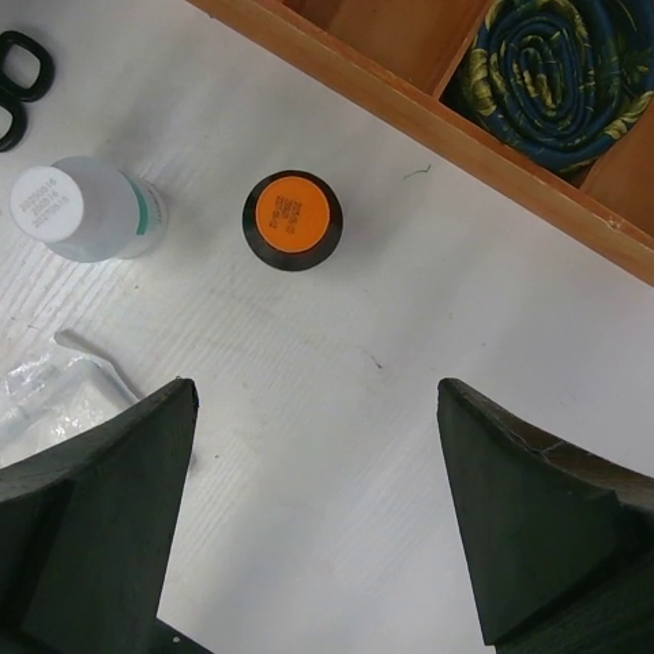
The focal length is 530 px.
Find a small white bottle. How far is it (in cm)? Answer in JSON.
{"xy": [91, 211], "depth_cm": 20.2}
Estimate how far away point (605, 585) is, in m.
0.06
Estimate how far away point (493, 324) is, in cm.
31.0
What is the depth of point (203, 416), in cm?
30.9
